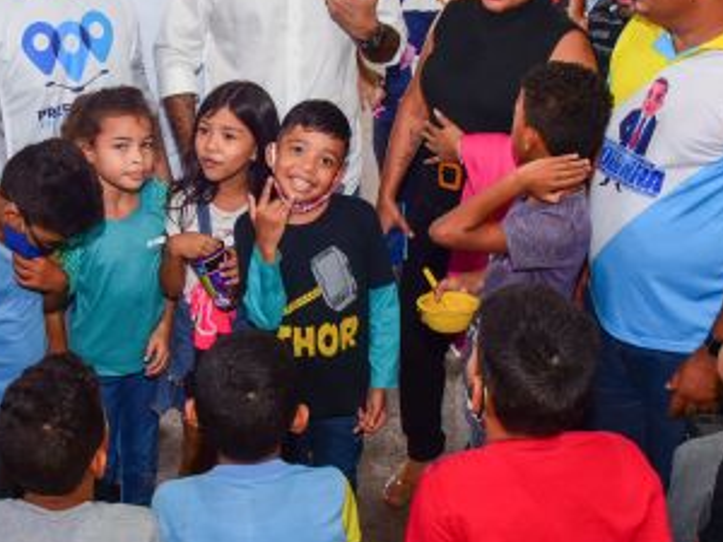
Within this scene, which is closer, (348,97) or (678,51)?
(678,51)

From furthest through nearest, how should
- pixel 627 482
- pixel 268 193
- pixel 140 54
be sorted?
pixel 140 54 → pixel 268 193 → pixel 627 482

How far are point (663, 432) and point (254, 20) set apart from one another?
1385 mm

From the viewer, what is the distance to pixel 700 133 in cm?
255

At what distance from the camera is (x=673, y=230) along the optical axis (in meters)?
2.64

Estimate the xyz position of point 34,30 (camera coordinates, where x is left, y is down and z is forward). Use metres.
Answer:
(0.75, -0.55, 2.77)

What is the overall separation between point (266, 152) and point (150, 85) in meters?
0.63

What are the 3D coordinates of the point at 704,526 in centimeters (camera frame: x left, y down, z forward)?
(-58, 43, 224)

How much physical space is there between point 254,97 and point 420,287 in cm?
98

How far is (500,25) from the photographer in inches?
121

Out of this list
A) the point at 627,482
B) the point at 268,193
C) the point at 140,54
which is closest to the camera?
the point at 627,482

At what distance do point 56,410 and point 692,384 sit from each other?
4.62 feet

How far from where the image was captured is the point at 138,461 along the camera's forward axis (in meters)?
2.92

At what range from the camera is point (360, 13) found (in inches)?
122

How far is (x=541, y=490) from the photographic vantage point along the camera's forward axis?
6.14 ft

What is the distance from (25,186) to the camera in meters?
2.25

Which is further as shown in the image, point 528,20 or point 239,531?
point 528,20

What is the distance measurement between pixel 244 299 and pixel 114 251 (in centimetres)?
29

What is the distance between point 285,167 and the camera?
8.34 ft

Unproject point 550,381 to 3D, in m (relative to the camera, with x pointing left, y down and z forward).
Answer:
(-0.27, 0.15, 1.85)

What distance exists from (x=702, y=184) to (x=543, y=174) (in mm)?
313

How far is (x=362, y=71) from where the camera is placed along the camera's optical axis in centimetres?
375
